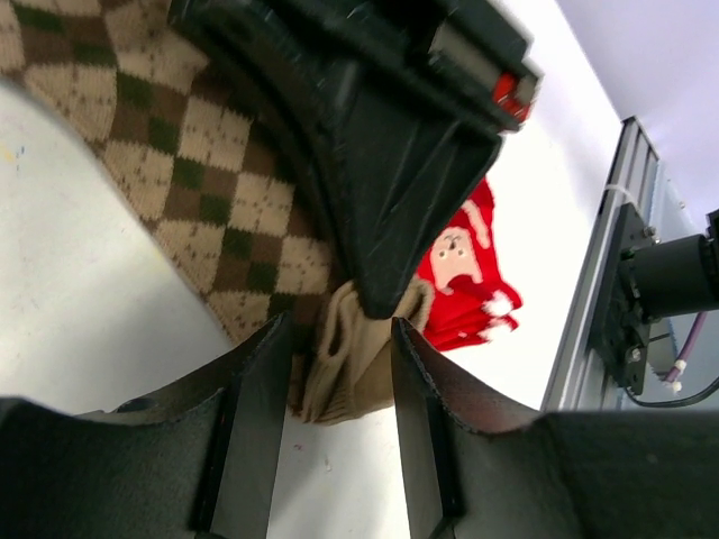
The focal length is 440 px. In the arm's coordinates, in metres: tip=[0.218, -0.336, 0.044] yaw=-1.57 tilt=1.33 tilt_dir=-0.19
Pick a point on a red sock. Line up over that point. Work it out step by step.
Red sock: at (466, 264)
Spot straight below the gripper: (318, 332)
Error right in the image ≈ 0.101 m
Error up in the image ≈ 0.057 m
Image right, in the arm's axes = (cos(yaw), sin(yaw)) = (cos(-1.57), sin(-1.57)) = (0.001, -1.000)
Image up, in the arm's axes = (-sin(yaw), cos(yaw)) = (1.000, 0.001)
Move = error right · image right + error up · image up = 0.101 · (0.001, -1.000) + 0.057 · (1.000, 0.001) = (0.057, -0.101) m
Goal = tip + move = (0.218, -0.336) + (0.057, -0.101) = (0.275, -0.437) m
Distance to move = √(0.057² + (-0.101)²) = 0.116 m
Lined up before moving (within 0.02 m)? 0.116 ≥ 0.02, so no
